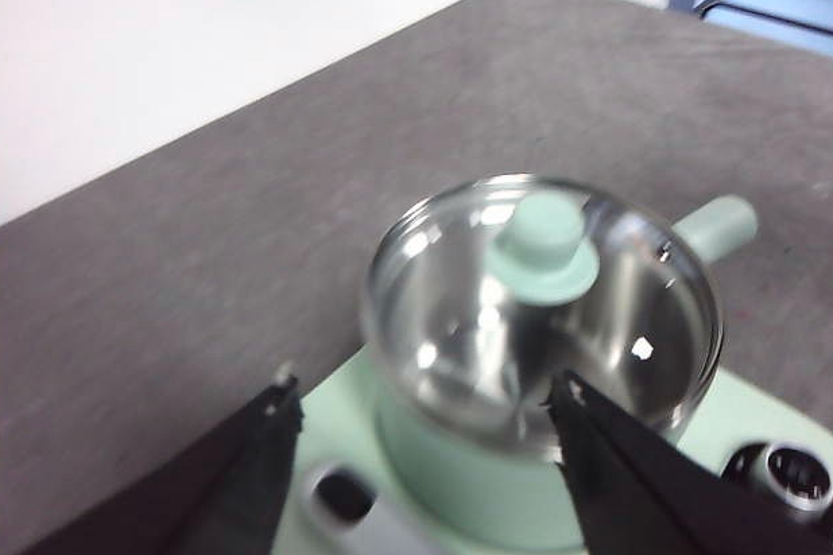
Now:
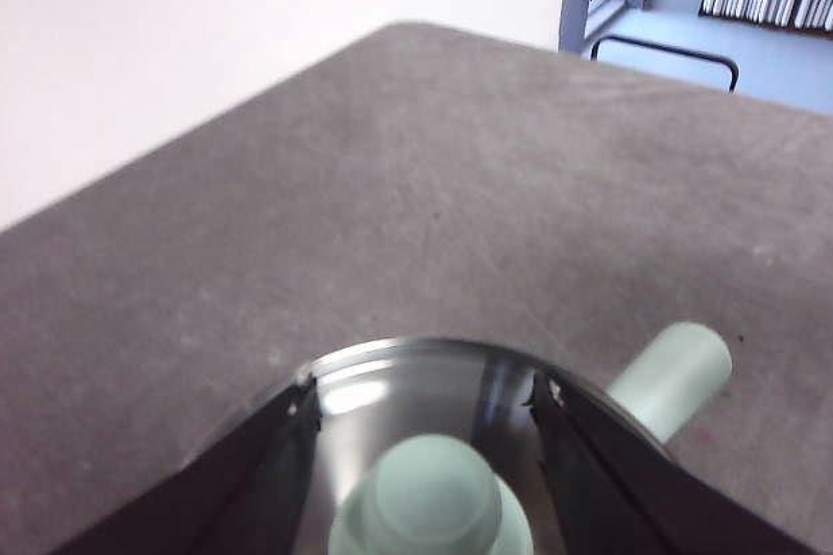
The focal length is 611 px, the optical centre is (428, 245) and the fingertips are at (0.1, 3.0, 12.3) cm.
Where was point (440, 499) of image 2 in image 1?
[554, 224]
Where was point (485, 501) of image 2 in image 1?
[577, 230]
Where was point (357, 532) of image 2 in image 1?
[502, 245]
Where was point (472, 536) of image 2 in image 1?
[568, 244]
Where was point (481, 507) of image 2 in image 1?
[575, 231]
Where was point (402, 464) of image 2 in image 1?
[533, 206]
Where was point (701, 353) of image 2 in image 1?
[735, 217]
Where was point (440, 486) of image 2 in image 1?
[553, 219]
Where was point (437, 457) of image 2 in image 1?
[553, 208]
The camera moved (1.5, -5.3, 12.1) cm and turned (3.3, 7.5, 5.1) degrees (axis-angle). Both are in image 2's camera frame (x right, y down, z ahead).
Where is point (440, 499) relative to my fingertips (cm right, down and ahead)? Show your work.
In image 1: (554, 224)
Lens distortion: small
Corrected for the turn = (554, 224) rotated by (-3.3, -7.5, -5.1) degrees = (472, 252)
Disparity in y = 252 - 499 = -247 px
Pixels from centre = 252 - 245 = 7 px
Depth = (focal length * move down - pixels from centre * move ahead) / disparity = (611 * (-5.3) - 7 * 12.1) / (-247) = (-3238.3 - 84.7) / (-247) = -3323 / (-247) = 13.5 cm
Right of the camera = (x - centre x) * depth / focal length = (440 - 428) * 13.5 / 611 = 0.3 cm
Down from the camera = (y - centre y) * depth / focal length = (499 - 245) * 13.5 / 611 = 5.6 cm
From the fingertips = (right, down, depth) - fingertips = (0.3, 5.6, 13.5) - (0.1, 3.0, 12.3) = (0.2, 2.6, 1.2) cm
Would the fingertips close on that exact spot? no
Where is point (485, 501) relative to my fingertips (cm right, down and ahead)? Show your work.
In image 1: (577, 230)
Lens distortion: small
Corrected for the turn = (577, 230) rotated by (-3.3, -7.5, -5.1) degrees = (494, 256)
Disparity in y = 256 - 501 = -245 px
Pixels from centre = 256 - 245 = 11 px
Depth = (focal length * move down - pixels from centre * move ahead) / disparity = (611 * (-5.3) - 11 * 12.1) / (-245) = (-3238.3 - 133.1) / (-245) = -3371.4 / (-245) = 13.8 cm
Right of the camera = (x - centre x) * depth / focal length = (485 - 428) * 13.8 / 611 = 1.3 cm
Down from the camera = (y - centre y) * depth / focal length = (501 - 245) * 13.8 / 611 = 5.8 cm
From the fingertips = (right, down, depth) - fingertips = (1.3, 5.8, 13.8) - (0.1, 3.0, 12.3) = (1.2, 2.8, 1.5) cm
Would the fingertips close on that exact spot? no
